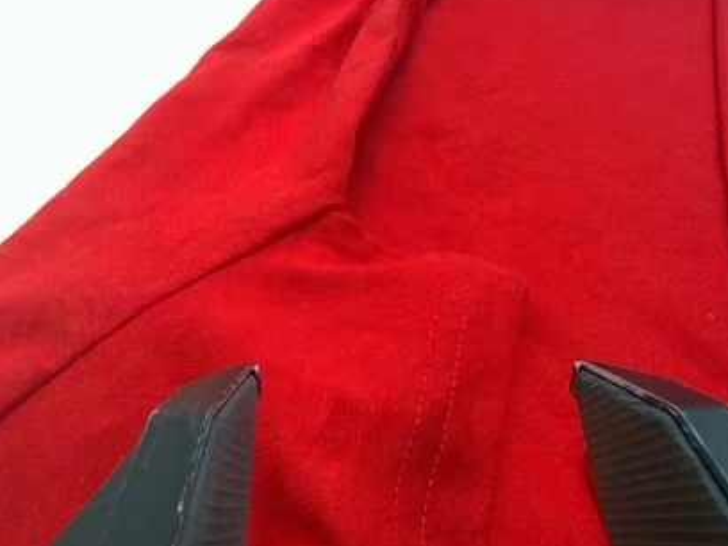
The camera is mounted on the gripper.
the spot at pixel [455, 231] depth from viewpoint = 6.7 in
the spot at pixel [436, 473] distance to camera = 4.7 in
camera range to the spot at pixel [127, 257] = 5.4 in
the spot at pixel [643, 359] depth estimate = 5.4 in
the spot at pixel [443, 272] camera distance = 6.0 in
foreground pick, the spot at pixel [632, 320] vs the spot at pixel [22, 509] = the spot at pixel [22, 509]
